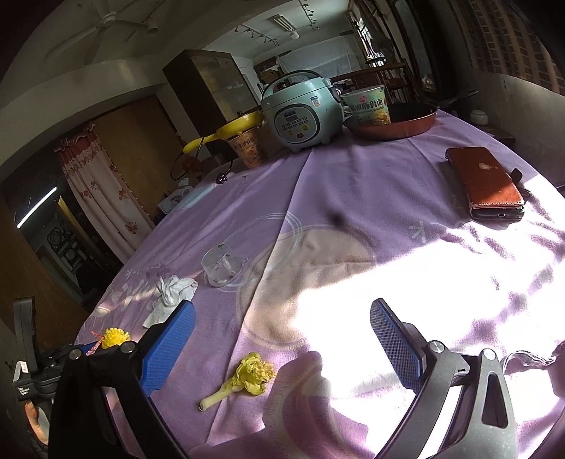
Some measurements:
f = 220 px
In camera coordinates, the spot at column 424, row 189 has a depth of 21.7 centimetres.
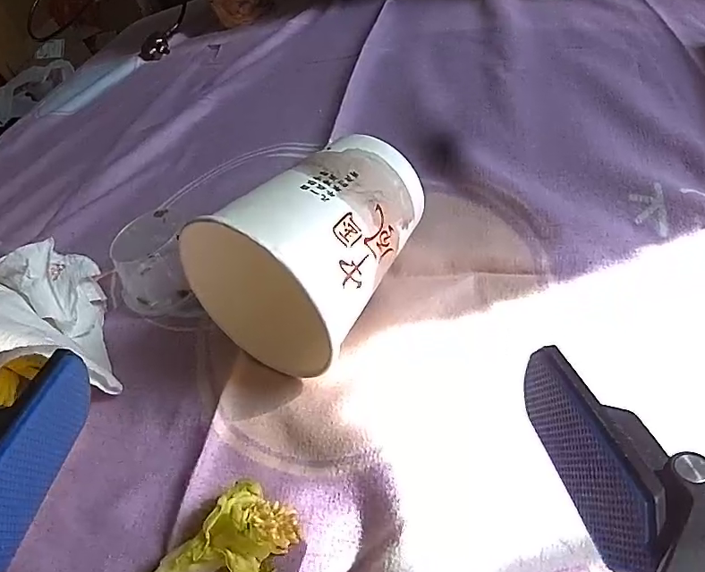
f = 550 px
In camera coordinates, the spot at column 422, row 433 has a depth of 17.3 centimetres.
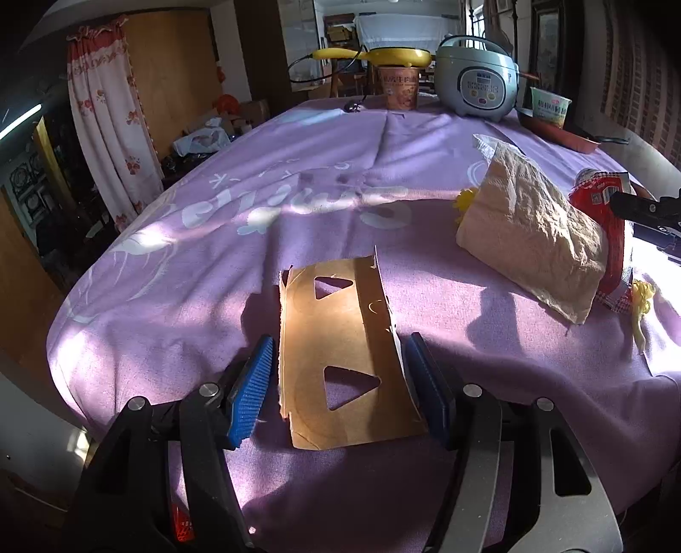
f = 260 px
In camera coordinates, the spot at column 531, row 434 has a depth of 4.9 centimetres.
